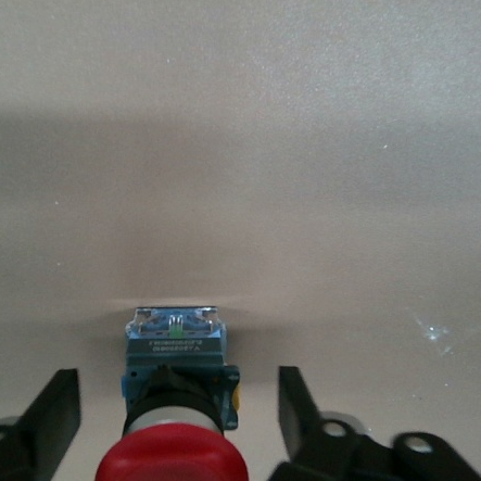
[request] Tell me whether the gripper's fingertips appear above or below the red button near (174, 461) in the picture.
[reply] Above.
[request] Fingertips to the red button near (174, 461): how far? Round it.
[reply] 0.07 m.
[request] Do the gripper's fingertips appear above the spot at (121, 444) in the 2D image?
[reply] Yes.
